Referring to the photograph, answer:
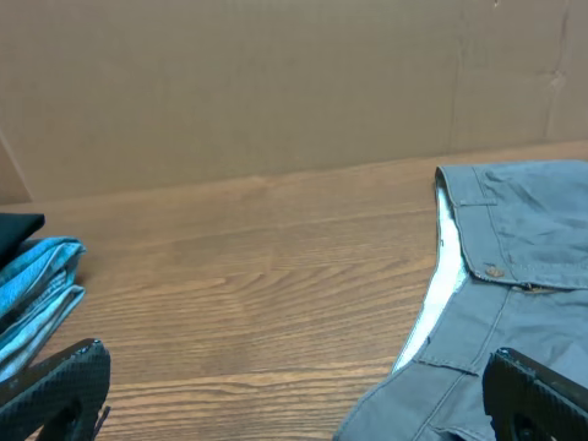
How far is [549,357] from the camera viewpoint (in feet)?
0.901

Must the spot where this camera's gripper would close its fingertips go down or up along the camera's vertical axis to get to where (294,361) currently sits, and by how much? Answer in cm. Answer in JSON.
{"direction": "down", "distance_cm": 7.4}

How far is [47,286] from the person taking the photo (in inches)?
14.27

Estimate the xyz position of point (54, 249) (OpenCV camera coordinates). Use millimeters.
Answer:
(-223, 27, 371)

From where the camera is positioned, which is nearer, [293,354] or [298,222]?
[293,354]

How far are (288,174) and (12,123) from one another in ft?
1.322

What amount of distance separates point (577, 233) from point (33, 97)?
687mm

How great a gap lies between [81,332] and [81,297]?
0.054 metres

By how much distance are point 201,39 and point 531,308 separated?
48.8 centimetres

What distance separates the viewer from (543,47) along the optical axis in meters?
0.541

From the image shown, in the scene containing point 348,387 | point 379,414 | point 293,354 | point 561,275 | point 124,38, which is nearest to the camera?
point 379,414

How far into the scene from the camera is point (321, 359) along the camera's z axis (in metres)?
0.301

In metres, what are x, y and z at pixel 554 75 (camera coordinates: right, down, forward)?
(0.374, -0.208, 0.559)

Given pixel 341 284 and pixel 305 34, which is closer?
pixel 341 284

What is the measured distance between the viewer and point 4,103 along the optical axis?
55.8 cm

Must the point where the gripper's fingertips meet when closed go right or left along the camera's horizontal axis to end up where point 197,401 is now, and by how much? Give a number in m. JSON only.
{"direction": "left", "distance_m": 0.069}

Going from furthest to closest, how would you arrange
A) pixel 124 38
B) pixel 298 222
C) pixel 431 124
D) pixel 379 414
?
1. pixel 431 124
2. pixel 124 38
3. pixel 298 222
4. pixel 379 414

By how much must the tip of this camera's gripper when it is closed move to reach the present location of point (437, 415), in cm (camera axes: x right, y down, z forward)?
(9.0, 8.9, 15.2)

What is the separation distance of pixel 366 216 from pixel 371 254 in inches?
3.02

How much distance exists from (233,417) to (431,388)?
13.5 centimetres

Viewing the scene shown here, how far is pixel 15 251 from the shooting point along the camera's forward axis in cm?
35.6

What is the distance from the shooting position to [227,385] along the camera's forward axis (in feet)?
0.957

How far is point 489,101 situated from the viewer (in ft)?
1.888

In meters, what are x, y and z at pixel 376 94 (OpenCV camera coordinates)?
(0.119, -0.179, 0.567)

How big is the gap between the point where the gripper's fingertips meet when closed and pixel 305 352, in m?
0.226

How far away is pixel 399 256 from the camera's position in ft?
1.313

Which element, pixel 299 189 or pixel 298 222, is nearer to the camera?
pixel 298 222
